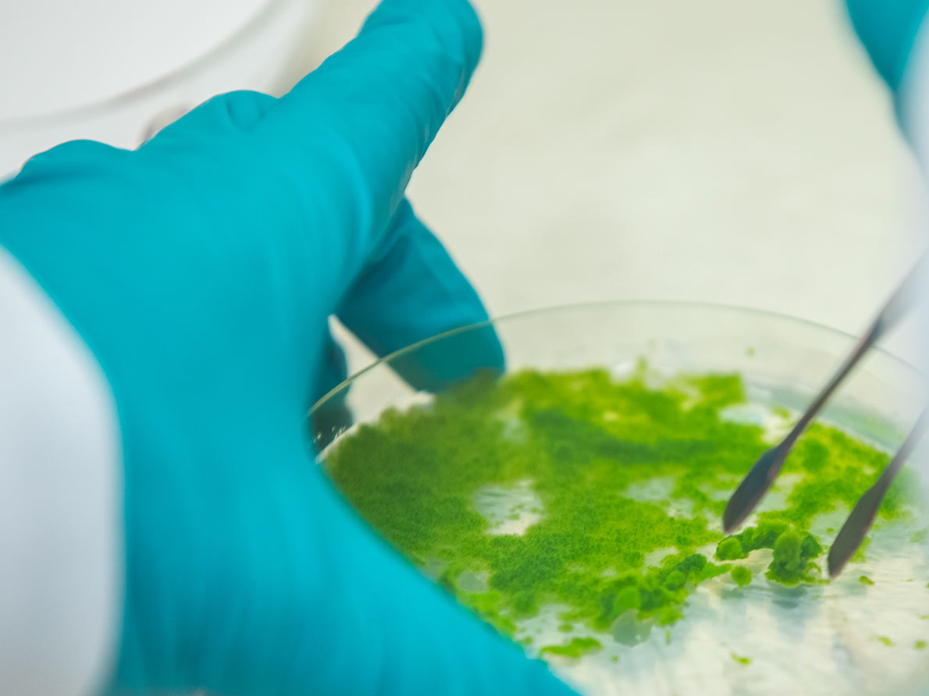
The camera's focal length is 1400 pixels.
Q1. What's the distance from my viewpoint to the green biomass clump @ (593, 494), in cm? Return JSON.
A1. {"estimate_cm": 21.4}

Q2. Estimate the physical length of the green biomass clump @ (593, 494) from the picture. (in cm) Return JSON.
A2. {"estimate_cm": 8.9}

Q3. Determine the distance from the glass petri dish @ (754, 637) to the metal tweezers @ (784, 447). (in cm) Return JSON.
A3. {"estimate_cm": 3.1}

